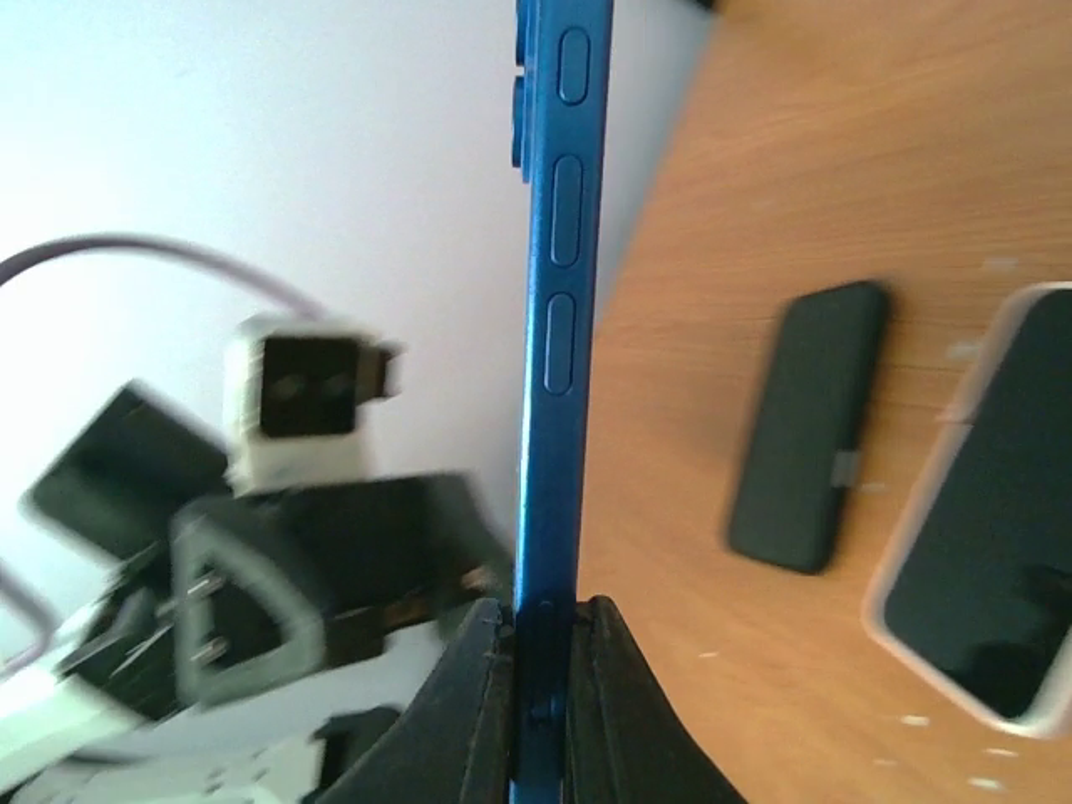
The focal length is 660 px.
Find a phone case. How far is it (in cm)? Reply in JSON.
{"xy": [798, 473], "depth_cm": 32.6}
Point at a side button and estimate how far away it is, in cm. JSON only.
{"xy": [560, 309], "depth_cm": 7.2}
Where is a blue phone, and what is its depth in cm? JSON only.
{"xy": [563, 34], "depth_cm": 6.6}
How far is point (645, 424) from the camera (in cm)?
51.4
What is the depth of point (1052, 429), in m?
0.223
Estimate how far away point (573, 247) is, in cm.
7.1
